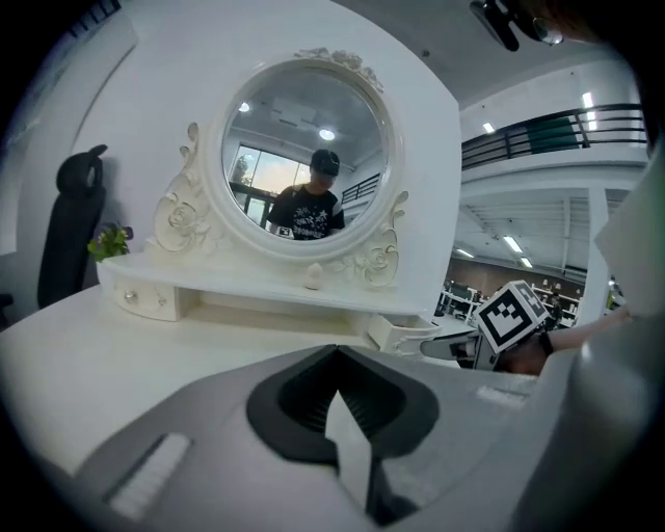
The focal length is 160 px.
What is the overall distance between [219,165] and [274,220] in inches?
7.08

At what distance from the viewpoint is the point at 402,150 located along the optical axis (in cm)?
40.1

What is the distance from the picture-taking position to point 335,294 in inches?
13.71

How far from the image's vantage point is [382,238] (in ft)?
1.431

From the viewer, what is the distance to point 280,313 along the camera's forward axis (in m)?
0.366

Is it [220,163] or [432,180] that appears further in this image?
[432,180]

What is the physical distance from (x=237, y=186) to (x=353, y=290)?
1.318ft

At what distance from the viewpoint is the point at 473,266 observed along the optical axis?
3.253 m

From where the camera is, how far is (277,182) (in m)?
0.354

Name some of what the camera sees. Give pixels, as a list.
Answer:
- round mirror (304, 167)

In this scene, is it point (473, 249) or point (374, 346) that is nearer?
point (374, 346)

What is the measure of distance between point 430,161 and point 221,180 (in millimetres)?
703

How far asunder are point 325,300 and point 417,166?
56.9 cm

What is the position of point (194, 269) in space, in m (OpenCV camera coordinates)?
(-0.282, 0.005, 0.258)

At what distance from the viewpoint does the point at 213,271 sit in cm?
27.8

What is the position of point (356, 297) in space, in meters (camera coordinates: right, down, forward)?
(0.054, 0.071, 0.357)

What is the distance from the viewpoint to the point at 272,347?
246 mm

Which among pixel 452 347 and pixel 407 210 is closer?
pixel 452 347
